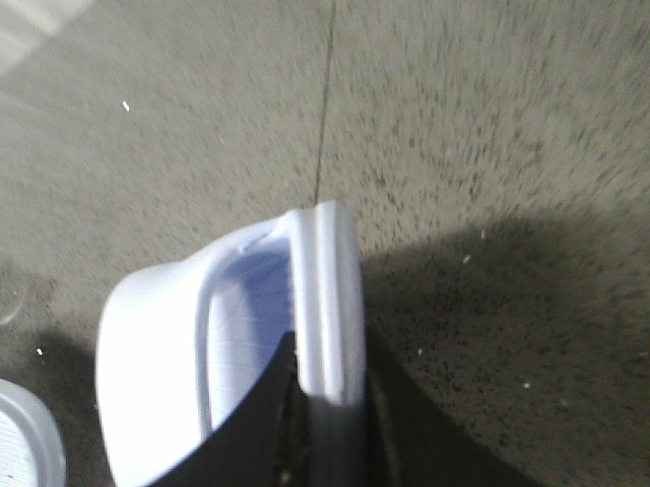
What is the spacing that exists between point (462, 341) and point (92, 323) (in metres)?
0.304

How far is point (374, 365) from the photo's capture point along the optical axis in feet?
0.306

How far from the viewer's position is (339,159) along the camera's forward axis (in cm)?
28.3

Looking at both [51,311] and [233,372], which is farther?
[51,311]

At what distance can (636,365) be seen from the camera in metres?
0.167

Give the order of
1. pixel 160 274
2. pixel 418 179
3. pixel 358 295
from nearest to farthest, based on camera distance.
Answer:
1. pixel 358 295
2. pixel 160 274
3. pixel 418 179

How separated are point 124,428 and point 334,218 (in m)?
0.135

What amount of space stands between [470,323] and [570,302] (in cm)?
3.8

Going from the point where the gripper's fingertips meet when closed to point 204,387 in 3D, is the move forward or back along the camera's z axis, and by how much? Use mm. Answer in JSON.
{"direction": "forward", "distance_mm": 40}

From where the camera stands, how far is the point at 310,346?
94 millimetres

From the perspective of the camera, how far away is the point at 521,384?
0.614 ft

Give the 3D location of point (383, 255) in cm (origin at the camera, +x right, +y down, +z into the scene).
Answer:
(3.0, 1.1, 24.3)

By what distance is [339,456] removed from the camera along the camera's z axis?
8.9 centimetres

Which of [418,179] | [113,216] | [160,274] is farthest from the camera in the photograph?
[113,216]

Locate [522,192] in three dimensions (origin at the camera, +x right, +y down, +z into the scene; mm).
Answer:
(84, -16, 209)

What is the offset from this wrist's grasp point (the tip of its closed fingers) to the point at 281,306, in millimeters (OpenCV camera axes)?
(-19, -2, 80)

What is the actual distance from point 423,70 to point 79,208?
0.359 meters

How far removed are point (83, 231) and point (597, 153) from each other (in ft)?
1.359

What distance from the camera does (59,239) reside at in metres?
0.482

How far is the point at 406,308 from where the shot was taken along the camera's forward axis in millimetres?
226

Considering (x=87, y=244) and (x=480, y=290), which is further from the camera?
(x=87, y=244)

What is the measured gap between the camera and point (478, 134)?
0.757ft

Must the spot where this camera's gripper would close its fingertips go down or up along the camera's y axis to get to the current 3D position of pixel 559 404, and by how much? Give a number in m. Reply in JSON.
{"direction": "down", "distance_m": 0.029}

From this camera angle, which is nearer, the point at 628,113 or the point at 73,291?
the point at 628,113

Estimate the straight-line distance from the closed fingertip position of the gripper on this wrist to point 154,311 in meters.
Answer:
0.082

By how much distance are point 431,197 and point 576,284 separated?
0.245 ft

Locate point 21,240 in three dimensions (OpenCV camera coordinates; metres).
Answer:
(-0.323, 0.010, 0.543)
